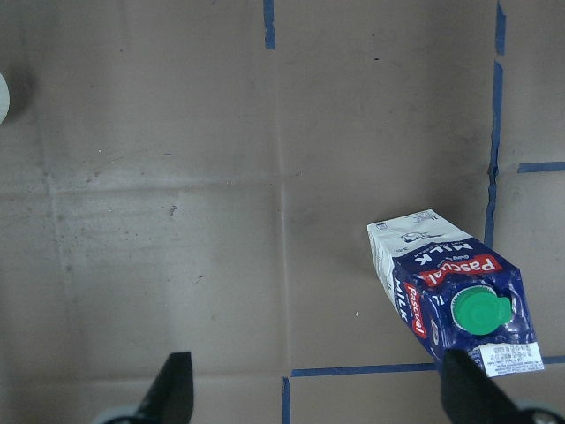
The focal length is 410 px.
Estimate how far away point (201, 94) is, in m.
0.431
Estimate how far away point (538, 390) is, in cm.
51.0
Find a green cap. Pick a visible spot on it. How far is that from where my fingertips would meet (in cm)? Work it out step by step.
Where the fingertips would meet: at (314, 359), depth ≈ 16.0 cm
Green cap: at (478, 309), depth ≈ 27.6 cm
Forward = object depth − fingertip depth = 27.6 − 16.0 = 11.6 cm
Right of the fingertips ≈ 11.8 cm
Down from the fingertips ≈ 0.8 cm
Distance = √(forward² + right² + down²) = √(11.6² + 11.8² + 0.8²) = 16.6 cm
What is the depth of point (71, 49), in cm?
42.1
